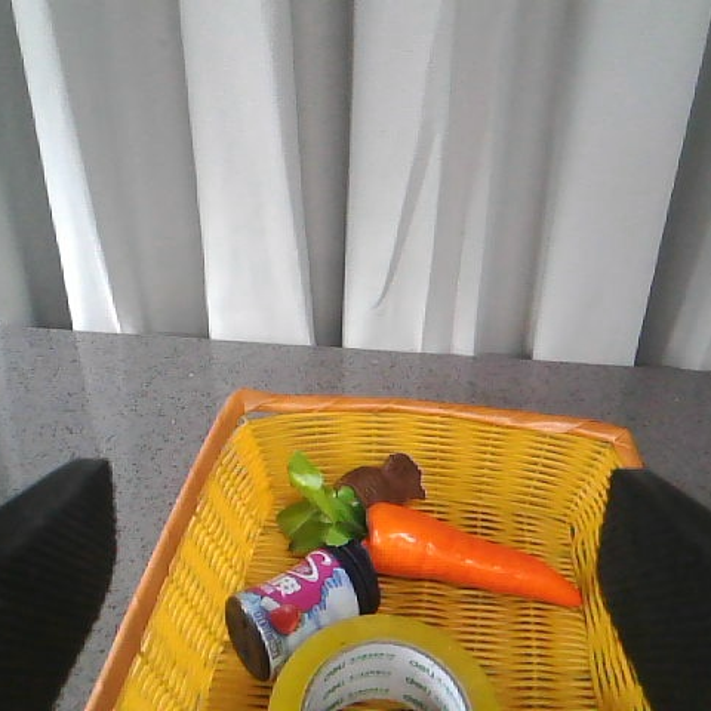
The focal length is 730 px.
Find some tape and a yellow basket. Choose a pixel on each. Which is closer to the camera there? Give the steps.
Tape: at (374, 658), depth ≈ 37.8 cm
Yellow basket: at (516, 477), depth ≈ 51.6 cm
Depths: 37.8 < 51.6
Closer to the camera: tape
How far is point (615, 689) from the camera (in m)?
0.40
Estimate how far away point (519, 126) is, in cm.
59.9
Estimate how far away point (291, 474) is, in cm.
45.4
